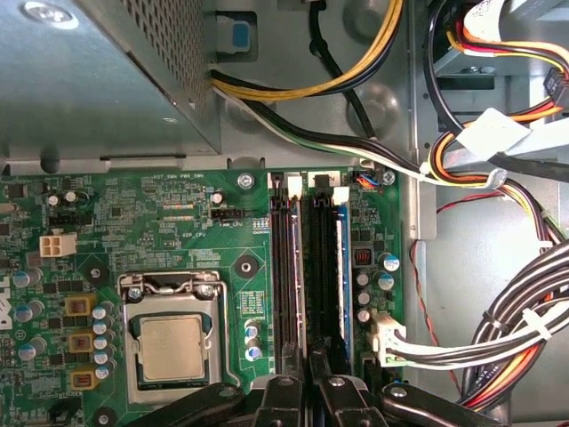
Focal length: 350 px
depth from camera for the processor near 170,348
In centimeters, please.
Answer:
The camera is 17.3 centimeters from the processor near 170,348.
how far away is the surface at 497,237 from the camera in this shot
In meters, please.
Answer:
That's 0.201 meters.
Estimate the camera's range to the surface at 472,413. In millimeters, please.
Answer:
I'd say 88 millimeters.
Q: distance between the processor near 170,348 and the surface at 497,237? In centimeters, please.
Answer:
roughly 18.9 centimeters
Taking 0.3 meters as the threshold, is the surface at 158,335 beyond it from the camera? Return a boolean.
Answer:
false
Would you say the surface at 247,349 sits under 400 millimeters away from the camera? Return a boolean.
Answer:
true
